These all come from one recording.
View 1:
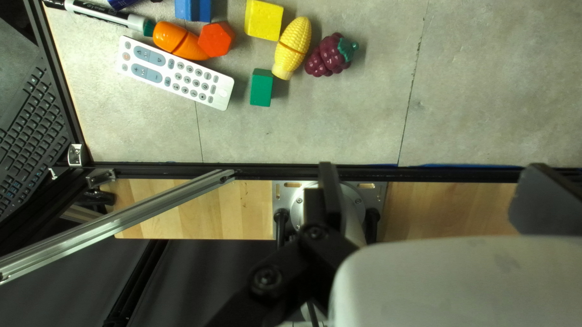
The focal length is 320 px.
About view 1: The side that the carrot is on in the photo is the left.
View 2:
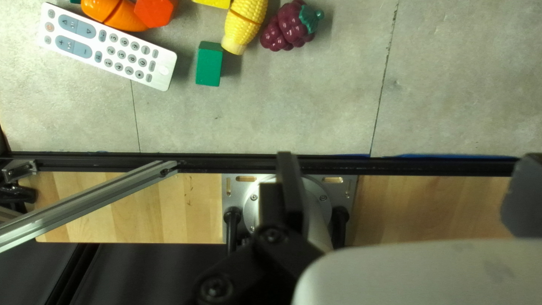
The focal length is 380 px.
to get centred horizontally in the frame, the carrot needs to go right.
